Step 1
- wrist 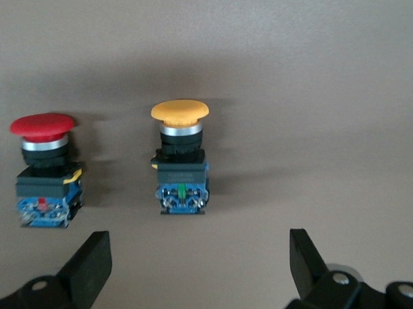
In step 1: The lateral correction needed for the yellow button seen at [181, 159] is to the left.
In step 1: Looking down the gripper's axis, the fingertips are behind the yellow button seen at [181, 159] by 2.0 inches.
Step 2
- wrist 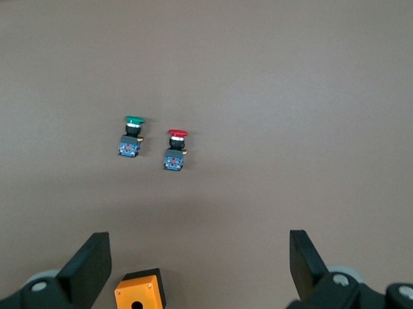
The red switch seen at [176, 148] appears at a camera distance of 23.5 inches.
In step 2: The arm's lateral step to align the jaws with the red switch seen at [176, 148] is 2.8 inches left.
